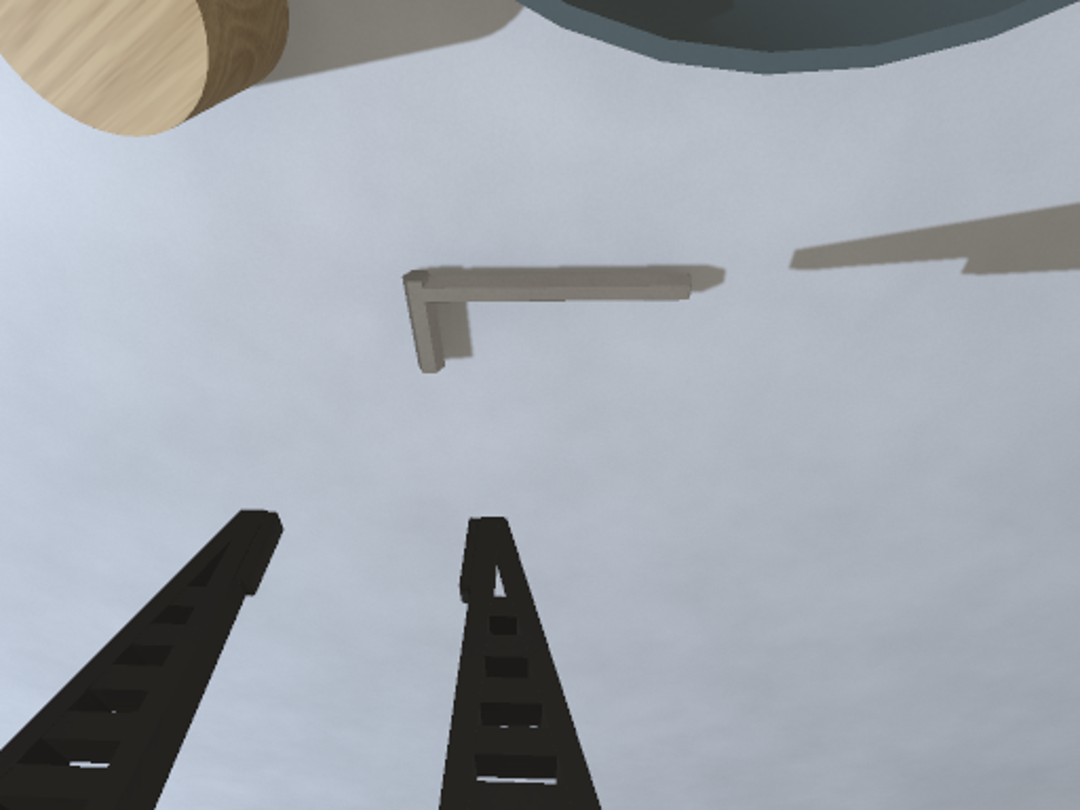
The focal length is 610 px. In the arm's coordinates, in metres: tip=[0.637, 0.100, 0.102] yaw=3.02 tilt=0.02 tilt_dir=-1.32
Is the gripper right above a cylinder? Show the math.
Cylinder: pixel (142, 55)
Going straight down, the gripper lands at: (443, 311)
Error right in the picture ≈ -0.037 m
Error up in the picture ≈ 0.067 m
Picture right, in the arm's axes = (cos(yaw), sin(yaw)) = (cos(3.02), sin(3.02)) = (-0.993, 0.121)
Picture up, in the arm's axes = (-sin(yaw), cos(yaw)) = (-0.121, -0.993)
Move = error right × picture right + error up × picture up = -0.037 × (-0.993, 0.121) + 0.067 × (-0.121, -0.993) = (0.029, -0.071) m
Target = tip + move = (0.637, 0.100) + (0.029, -0.071) = (0.666, 0.029) m
Length of the move = √(0.029² + (-0.071)²) = 0.077 m
Lined up (within 0.02 m)? 0.077 ≥ 0.02, so no
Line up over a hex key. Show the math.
Hex key: pixel (522, 290)
Going straight down, the gripper lands at: (443, 311)
Error right in the picture ≈ 0.022 m
Error up in the picture ≈ 0.011 m
Picture right, in the arm's axes = (cos(yaw), sin(yaw)) = (cos(3.02), sin(3.02)) = (-0.993, 0.121)
Picture up, in the arm's axes = (-sin(yaw), cos(yaw)) = (-0.121, -0.993)
Move = error right × picture right + error up × picture up = 0.022 × (-0.993, 0.121) + 0.011 × (-0.121, -0.993) = (-0.023, -0.008) m
Target = tip + move = (0.637, 0.100) + (-0.023, -0.008) = (0.614, 0.092) m
Length of the move = √((-0.023)² + (-0.008)²) = 0.024 m
Already lined up (within 0.02 m)? 0.024 ≥ 0.02, so no
